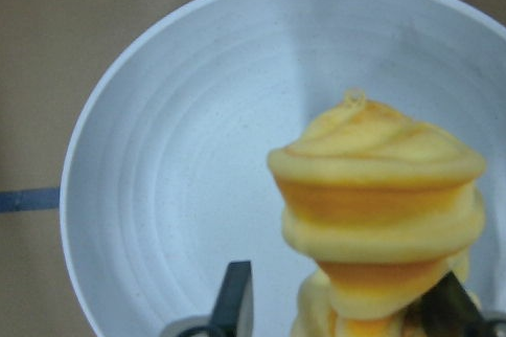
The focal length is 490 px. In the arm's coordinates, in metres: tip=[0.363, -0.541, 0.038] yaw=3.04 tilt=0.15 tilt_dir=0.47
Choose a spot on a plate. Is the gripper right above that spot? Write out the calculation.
Plate: at (170, 197)
Spot straight below the gripper: (335, 286)
Offset right in the picture ≈ -0.072 m
Offset up in the picture ≈ 0.014 m
Picture right, in the arm's axes = (cos(yaw), sin(yaw)) = (cos(3.04), sin(3.04)) = (-0.995, 0.101)
Picture up, in the arm's axes = (-sin(yaw), cos(yaw)) = (-0.101, -0.995)
Move = offset right × picture right + offset up × picture up = -0.072 × (-0.995, 0.101) + 0.014 × (-0.101, -0.995) = (0.070, -0.021) m
Target = tip + move = (0.363, -0.541) + (0.070, -0.021) = (0.433, -0.562) m
Length of the move = √(0.070² + (-0.021)²) = 0.073 m
Lined up (within 0.02 m)? 0.073 ≥ 0.02, so no
